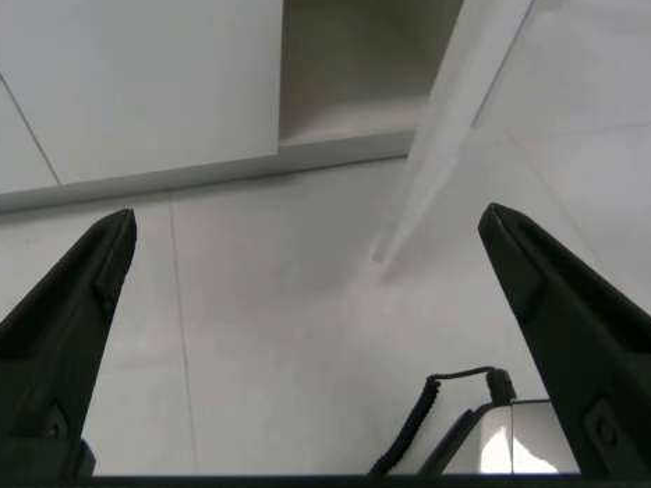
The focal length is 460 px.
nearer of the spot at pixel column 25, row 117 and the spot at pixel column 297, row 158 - the spot at pixel column 25, row 117
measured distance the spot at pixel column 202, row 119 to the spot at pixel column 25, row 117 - 256 millimetres
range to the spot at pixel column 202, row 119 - 723 millimetres
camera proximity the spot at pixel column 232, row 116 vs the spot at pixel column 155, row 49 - the spot at pixel column 155, row 49
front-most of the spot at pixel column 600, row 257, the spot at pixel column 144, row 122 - the spot at pixel column 144, row 122
